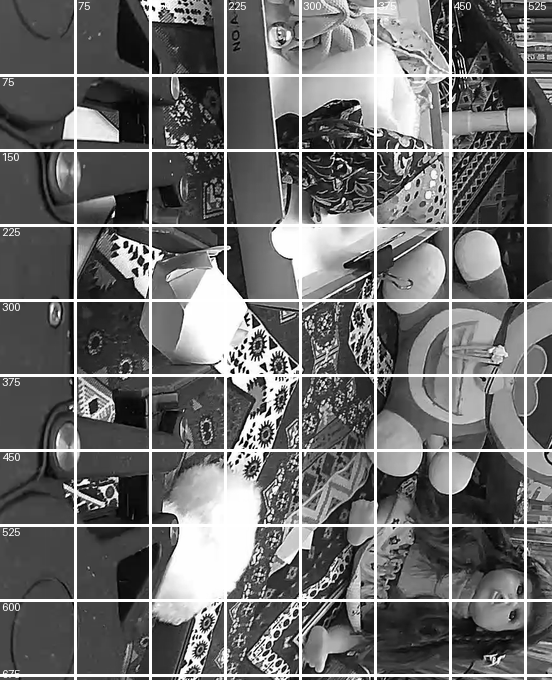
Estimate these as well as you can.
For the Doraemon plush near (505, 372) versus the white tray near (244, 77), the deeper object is the Doraemon plush.
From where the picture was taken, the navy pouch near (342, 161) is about 0.213m away.
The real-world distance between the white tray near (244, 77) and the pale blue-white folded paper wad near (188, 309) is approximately 0.129m.
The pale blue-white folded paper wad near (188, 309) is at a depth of 0.133m.
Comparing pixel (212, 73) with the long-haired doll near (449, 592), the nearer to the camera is pixel (212, 73).
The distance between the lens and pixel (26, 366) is 0.053m.
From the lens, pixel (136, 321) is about 0.199m away.
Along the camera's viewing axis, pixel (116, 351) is 0.194m out.
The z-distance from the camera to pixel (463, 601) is 0.388m.
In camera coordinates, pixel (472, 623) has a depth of 0.382m.
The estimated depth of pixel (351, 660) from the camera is 0.389m.
